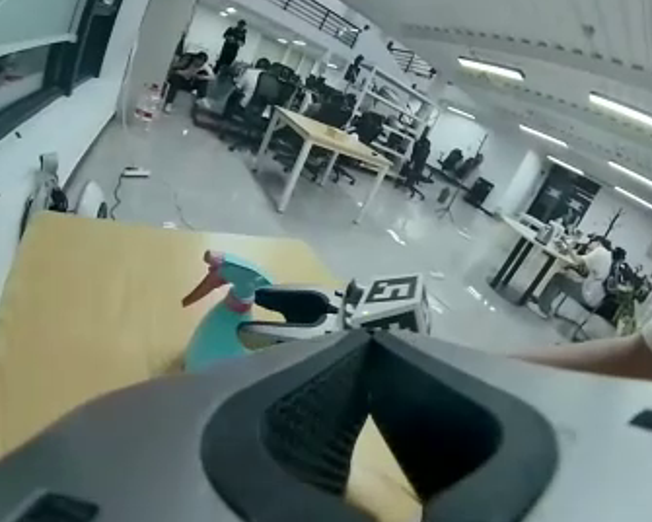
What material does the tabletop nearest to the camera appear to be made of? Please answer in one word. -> Wood
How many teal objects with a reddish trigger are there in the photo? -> Only one
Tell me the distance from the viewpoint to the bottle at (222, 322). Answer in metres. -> Approximately 0.34 m.
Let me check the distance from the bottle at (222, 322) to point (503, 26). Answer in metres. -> Approximately 4.08 m.
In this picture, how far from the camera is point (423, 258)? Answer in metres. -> Approximately 3.11 m.
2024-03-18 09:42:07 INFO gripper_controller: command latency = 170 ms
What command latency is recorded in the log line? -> 170 ms
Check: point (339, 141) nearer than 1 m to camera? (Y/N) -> N.
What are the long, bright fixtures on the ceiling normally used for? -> They are normally used for lighting the room.
